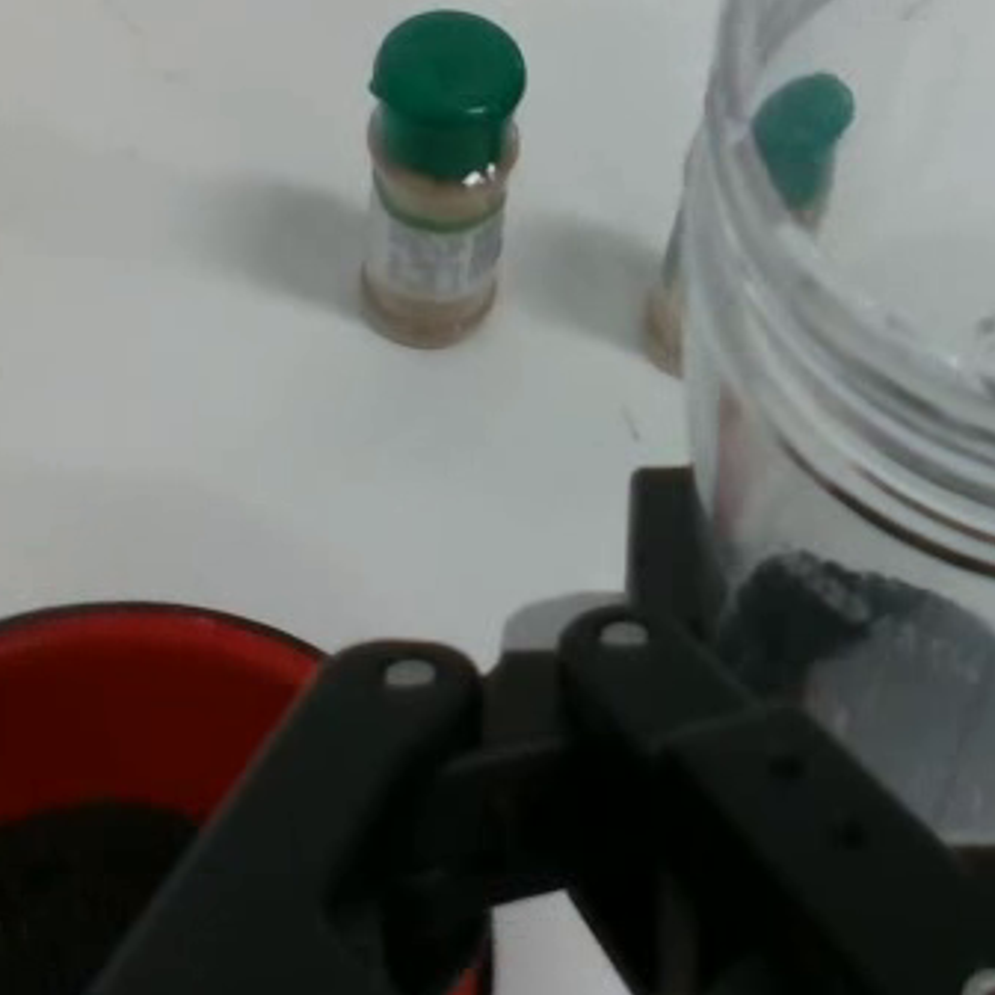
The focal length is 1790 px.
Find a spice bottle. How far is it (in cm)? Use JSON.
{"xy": [451, 72], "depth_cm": 42.3}
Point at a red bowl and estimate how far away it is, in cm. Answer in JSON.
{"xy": [51, 709], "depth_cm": 38.7}
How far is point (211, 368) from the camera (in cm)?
48.5
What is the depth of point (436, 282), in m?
0.474
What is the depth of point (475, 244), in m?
0.465
